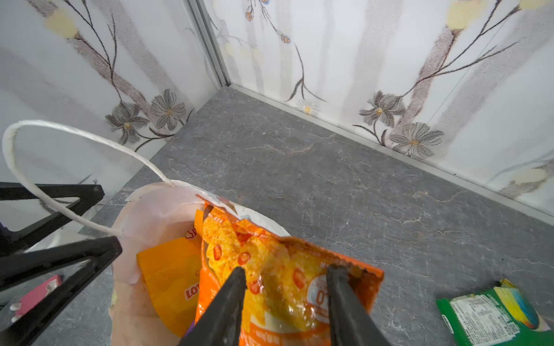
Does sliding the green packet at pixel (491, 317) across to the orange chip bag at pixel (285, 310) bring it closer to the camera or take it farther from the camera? closer
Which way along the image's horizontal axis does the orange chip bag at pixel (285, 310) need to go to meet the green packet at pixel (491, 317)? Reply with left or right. right
